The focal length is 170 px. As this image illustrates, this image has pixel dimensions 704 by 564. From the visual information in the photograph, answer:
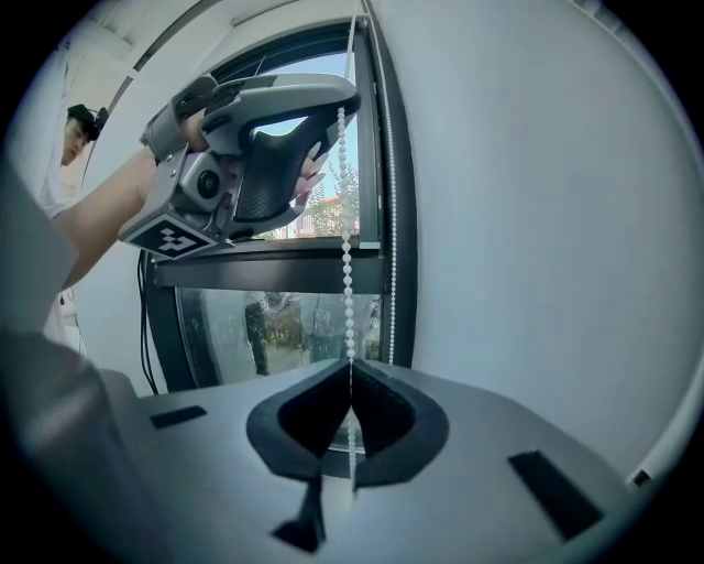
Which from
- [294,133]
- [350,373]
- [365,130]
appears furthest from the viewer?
[365,130]

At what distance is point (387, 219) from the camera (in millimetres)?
256

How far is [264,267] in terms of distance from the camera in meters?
0.293

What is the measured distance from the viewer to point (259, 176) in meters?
0.108

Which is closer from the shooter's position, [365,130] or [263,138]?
[263,138]

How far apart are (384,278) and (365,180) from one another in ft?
0.536

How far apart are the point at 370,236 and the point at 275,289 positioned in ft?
0.645

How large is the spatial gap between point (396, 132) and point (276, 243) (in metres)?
0.268

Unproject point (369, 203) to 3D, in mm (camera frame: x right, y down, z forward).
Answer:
(26, -120, 248)

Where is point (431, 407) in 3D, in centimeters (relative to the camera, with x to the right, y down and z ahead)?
(2.5, 4.1, 4.3)

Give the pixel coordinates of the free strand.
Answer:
(394, 220)

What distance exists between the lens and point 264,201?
114mm

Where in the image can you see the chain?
(348, 255)

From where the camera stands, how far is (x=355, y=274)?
0.275 meters

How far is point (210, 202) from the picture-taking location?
0.098m

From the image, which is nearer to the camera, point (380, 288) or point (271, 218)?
point (271, 218)

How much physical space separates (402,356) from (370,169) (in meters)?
0.296

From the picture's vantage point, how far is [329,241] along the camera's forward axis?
262 mm

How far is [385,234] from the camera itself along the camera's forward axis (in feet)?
0.856
